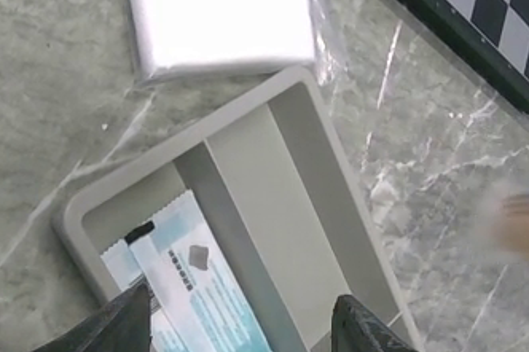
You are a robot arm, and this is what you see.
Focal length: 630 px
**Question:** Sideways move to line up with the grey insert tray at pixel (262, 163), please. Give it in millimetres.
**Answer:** right by 2 mm

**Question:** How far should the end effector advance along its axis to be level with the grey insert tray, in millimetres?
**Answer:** roughly 156 mm

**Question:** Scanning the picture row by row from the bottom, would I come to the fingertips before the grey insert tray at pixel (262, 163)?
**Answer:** yes

